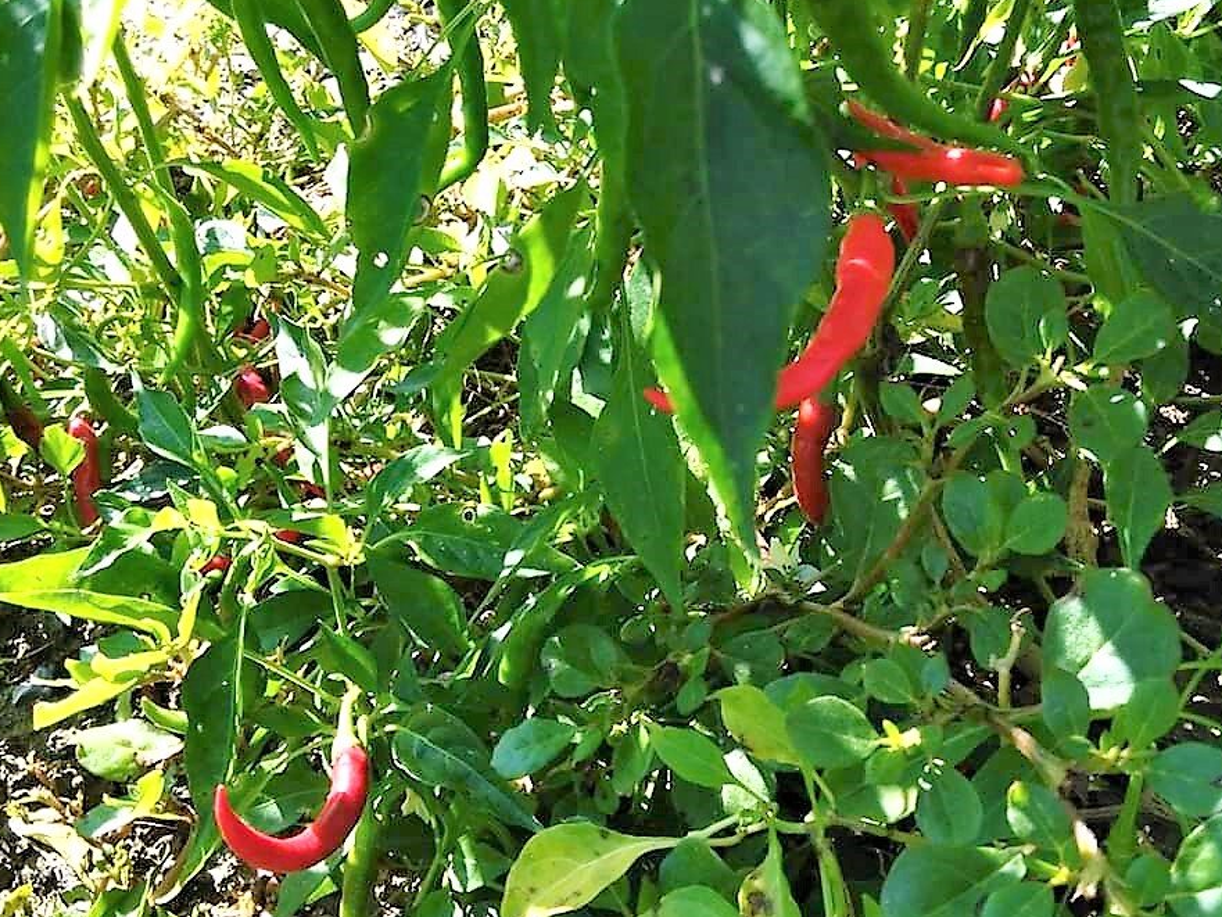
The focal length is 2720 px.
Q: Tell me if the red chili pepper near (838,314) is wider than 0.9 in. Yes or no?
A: No
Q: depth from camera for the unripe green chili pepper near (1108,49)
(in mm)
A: Roughly 569 mm
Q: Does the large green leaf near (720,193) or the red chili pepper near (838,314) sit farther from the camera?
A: The red chili pepper
